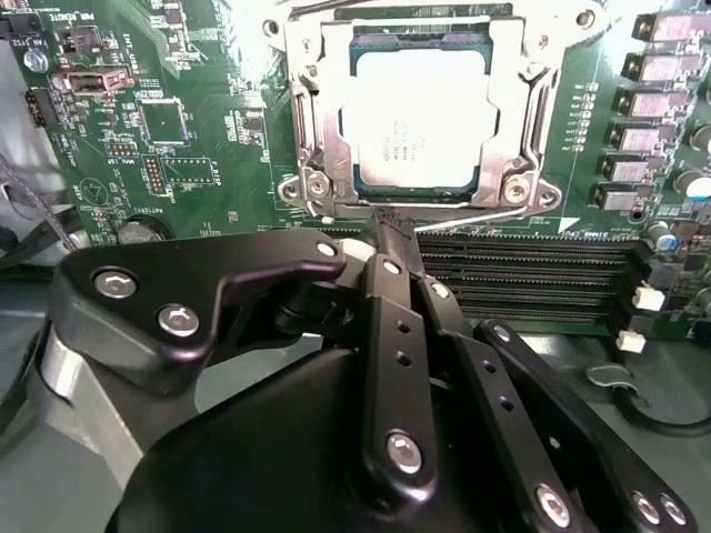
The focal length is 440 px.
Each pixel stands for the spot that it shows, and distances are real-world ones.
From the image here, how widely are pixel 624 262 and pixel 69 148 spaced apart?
21.8 cm

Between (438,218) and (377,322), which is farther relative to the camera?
(438,218)

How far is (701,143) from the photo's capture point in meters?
0.136

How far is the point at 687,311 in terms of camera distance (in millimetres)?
173

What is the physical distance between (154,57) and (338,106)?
66 millimetres

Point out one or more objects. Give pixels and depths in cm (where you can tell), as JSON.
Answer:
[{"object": "green circuit board", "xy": [168, 123], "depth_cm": 16.1}, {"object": "square socket", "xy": [367, 183], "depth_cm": 15.5}, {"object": "thin silvery wire lever", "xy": [478, 220]}]

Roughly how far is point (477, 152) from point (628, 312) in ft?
0.269

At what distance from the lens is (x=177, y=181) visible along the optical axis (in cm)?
17.3

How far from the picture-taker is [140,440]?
6.2 cm

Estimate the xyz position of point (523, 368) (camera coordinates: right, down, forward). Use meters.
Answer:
(0.041, 0.025, 0.106)

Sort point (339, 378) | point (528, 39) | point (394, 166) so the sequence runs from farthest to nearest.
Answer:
1. point (394, 166)
2. point (528, 39)
3. point (339, 378)

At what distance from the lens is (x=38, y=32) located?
14.9 centimetres

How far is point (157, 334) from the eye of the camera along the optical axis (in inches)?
2.66

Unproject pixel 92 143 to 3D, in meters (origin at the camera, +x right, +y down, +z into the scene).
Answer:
(-0.102, -0.047, 0.169)

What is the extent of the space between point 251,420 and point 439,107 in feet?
0.362

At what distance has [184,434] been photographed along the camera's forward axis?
61 millimetres

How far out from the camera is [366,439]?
63 millimetres
